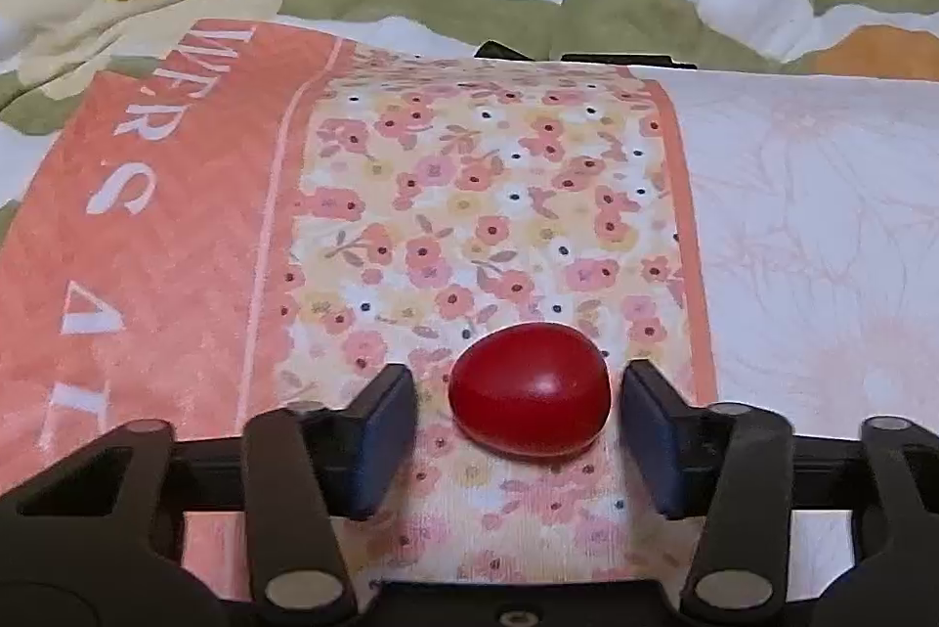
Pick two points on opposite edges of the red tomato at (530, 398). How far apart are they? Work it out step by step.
Physical size ≈ 3.0 cm
Edges: (530, 323), (530, 457)
Size in the image = 457 − 323 = 134 px
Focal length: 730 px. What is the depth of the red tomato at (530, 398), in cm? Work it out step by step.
Depth = focal length × physical size / size in the image = 730 × 3.0 / 134 = 16.3 cm
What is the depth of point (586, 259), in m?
0.192
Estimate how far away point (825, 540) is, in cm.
15.2
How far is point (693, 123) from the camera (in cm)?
21.9
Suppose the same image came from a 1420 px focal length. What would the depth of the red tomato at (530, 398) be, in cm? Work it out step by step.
Depth = focal length × physical size / size in the image = 1420 × 3.0 / 134 = 31.8 cm
